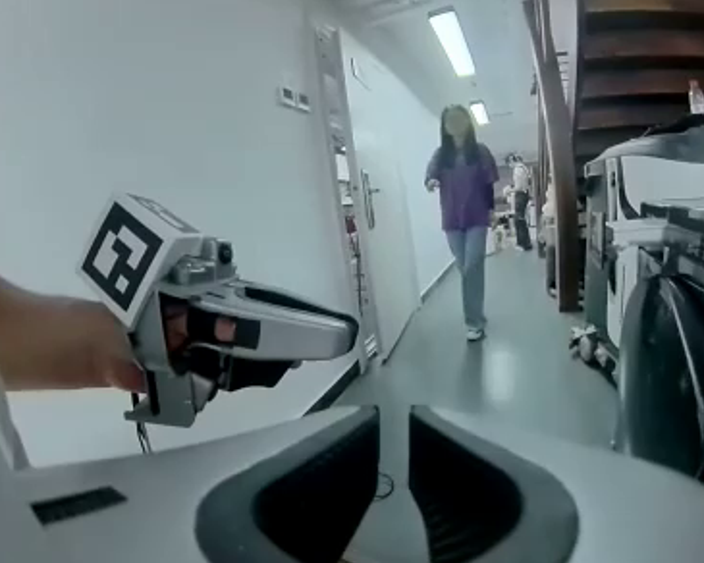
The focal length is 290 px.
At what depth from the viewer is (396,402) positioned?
1390 millimetres

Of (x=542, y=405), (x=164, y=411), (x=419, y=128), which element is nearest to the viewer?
(x=164, y=411)

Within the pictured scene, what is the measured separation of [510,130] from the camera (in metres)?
3.67

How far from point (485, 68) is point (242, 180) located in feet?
11.63

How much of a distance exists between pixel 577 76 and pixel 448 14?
1.05m

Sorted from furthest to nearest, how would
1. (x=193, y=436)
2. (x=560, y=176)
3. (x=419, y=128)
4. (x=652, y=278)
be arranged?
(x=419, y=128)
(x=560, y=176)
(x=193, y=436)
(x=652, y=278)

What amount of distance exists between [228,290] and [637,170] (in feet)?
4.07

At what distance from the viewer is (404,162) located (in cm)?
244.5

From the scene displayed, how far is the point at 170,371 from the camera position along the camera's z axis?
6.64 inches

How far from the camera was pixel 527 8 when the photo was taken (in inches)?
53.87

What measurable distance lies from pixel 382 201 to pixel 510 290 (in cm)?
160.3

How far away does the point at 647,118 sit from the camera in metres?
1.18

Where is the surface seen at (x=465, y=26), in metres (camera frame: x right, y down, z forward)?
(1.010, -2.447, 2.066)

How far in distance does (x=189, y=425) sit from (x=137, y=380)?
0.169 feet

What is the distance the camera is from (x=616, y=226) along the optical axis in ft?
1.59

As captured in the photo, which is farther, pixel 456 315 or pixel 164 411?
pixel 456 315

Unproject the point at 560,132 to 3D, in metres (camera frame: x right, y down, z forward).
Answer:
(1.409, -1.034, 1.547)

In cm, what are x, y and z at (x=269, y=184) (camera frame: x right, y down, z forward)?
(-35.5, -40.5, 118.3)

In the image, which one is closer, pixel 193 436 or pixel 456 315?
pixel 193 436

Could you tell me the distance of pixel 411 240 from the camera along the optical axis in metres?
2.46

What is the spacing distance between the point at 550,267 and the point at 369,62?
2218mm

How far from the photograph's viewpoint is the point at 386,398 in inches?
56.68

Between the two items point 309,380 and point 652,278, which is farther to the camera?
point 309,380
